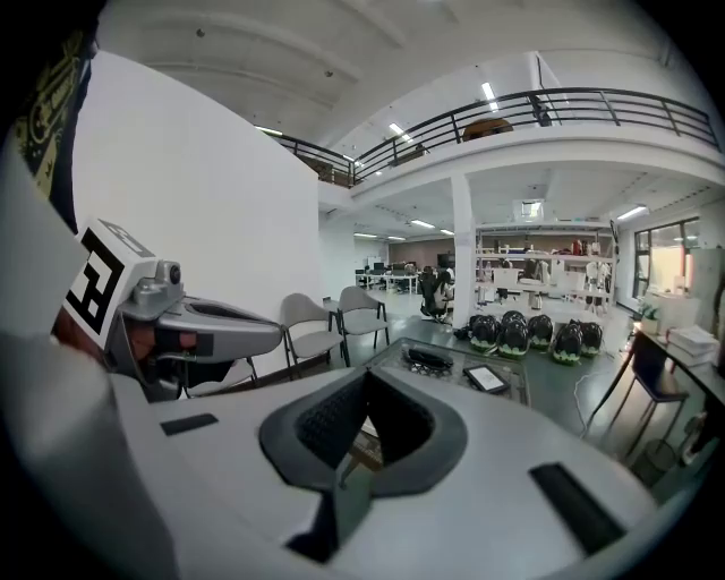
**Are the camera and the point at x=286, y=323 more than 2 m apart? Write 1 for yes and 0 for no.**
0

**Are the camera and the point at x=233, y=276 more than 0.9 m apart? Write 1 for yes and 0 for no.**
1

**Are the camera and the point at x=344, y=233 more than 3.5 m apart? Write 1 for yes and 0 for no.**
1

